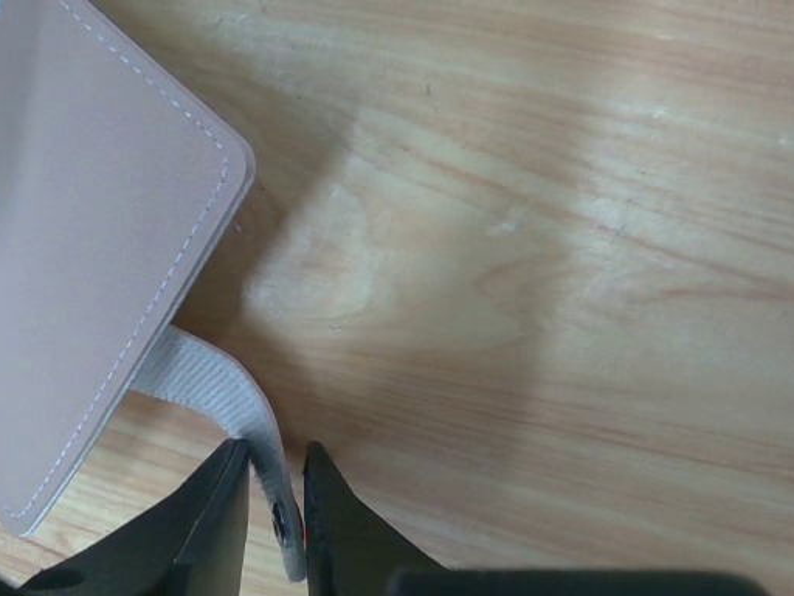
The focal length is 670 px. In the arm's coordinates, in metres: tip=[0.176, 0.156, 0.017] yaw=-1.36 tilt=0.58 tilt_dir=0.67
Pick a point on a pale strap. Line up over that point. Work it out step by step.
Pale strap: pixel (191, 376)
Going straight down, the gripper lands at: (271, 456)
Offset right in the image: about -0.018 m
Offset up in the image: about 0.017 m
Image right, in the arm's axes = (cos(yaw), sin(yaw)) = (cos(-1.36), sin(-1.36)) = (0.209, -0.978)
Image up, in the arm's axes = (-sin(yaw), cos(yaw)) = (0.978, 0.209)
Move = offset right * image right + offset up * image up = -0.018 * (0.209, -0.978) + 0.017 * (0.978, 0.209) = (0.013, 0.021) m
Goal = tip + move = (0.176, 0.156) + (0.013, 0.021) = (0.189, 0.177) m
Length of the move = sqrt(0.013^2 + 0.021^2) = 0.025 m
Lined up to begin with (within 0.02 m)? 0.025 >= 0.02, so no
